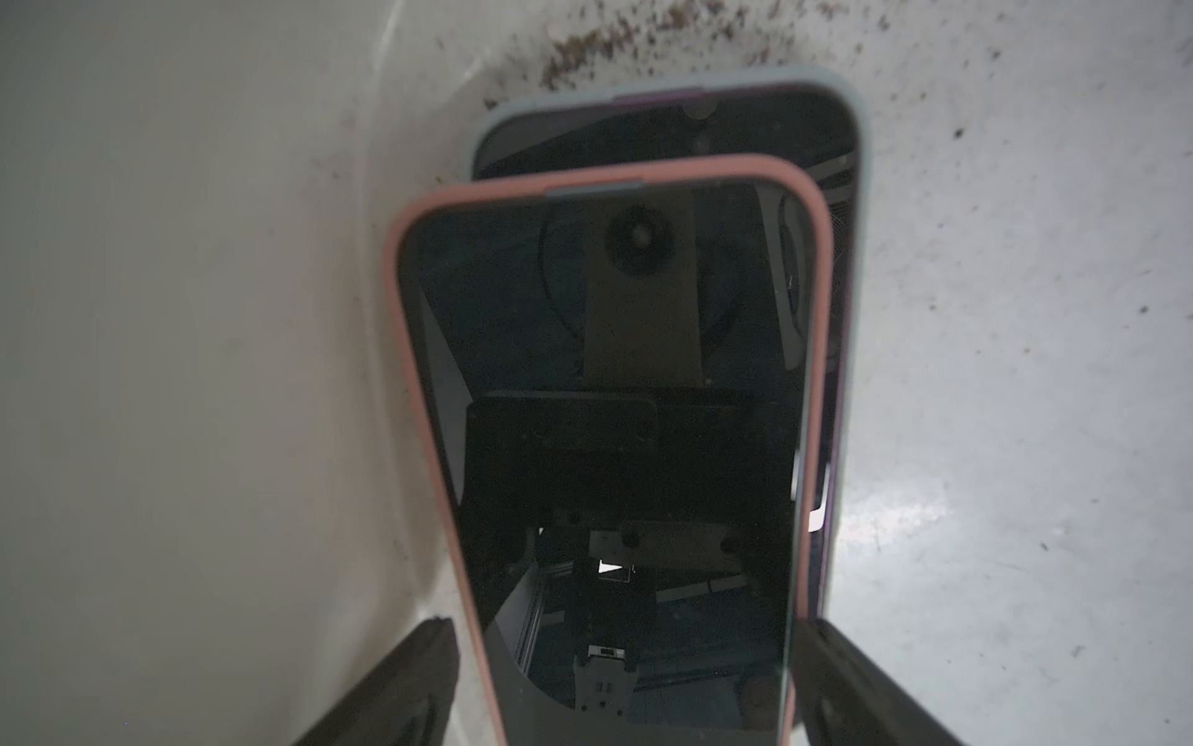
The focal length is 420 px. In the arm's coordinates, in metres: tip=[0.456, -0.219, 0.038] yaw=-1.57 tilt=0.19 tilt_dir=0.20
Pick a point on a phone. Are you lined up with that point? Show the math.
Phone: at (789, 112)
Spot straight below the gripper: (609, 628)
Error right in the image ≈ 0.031 m
Error up in the image ≈ 0.099 m
Image right, in the arm's axes = (cos(yaw), sin(yaw)) = (cos(-1.57), sin(-1.57)) = (0.001, -1.000)
Image up, in the arm's axes = (-sin(yaw), cos(yaw)) = (1.000, 0.001)
Move = error right × image right + error up × image up = 0.031 × (0.001, -1.000) + 0.099 × (1.000, 0.001) = (0.099, -0.031) m
New position = tip + move = (0.456, -0.219) + (0.099, -0.031) = (0.555, -0.250) m
Length of the move = √(0.099² + (-0.031)²) = 0.104 m
Lined up (within 0.02 m)? 0.104 ≥ 0.02, so no
